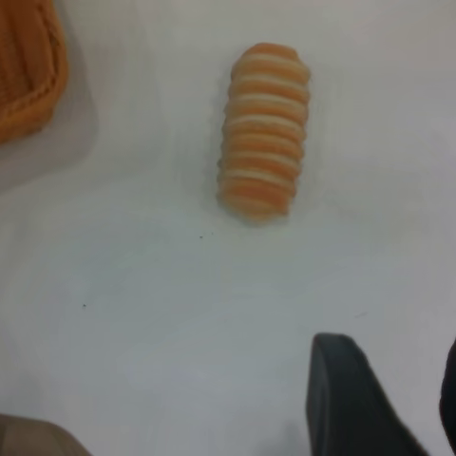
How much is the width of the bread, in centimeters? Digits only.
6.3
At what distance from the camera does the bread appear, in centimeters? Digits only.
42.8
